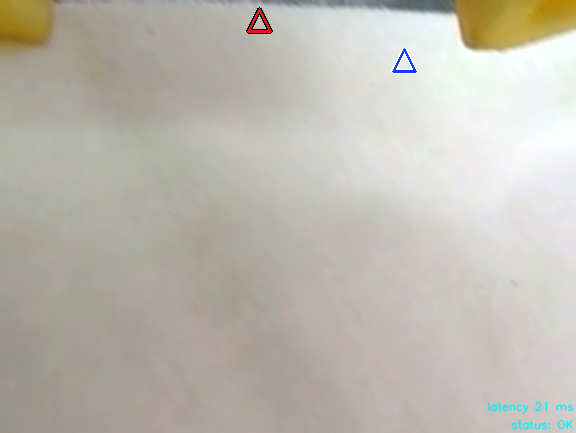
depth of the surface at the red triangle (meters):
0.130
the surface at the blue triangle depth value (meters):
0.146
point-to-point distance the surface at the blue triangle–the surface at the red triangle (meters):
0.028
